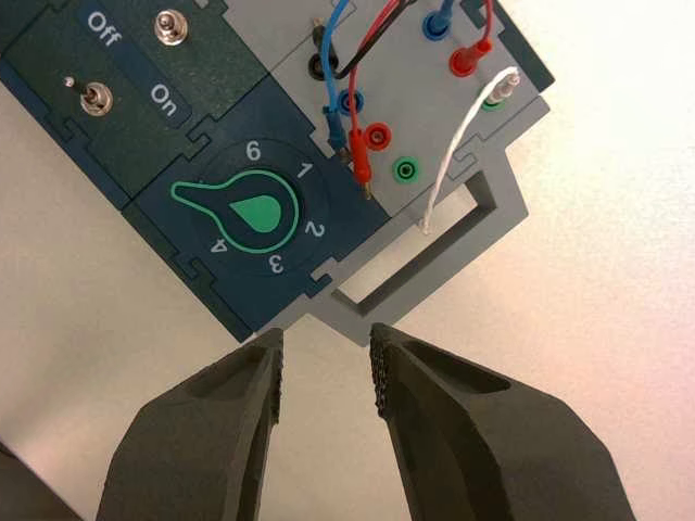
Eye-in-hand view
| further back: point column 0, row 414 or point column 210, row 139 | point column 0, row 414 |
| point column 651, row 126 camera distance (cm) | 34.5 |
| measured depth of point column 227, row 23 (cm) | 23.0 |
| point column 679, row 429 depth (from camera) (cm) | 39.0 |
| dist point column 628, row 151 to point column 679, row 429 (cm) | 22.4 |
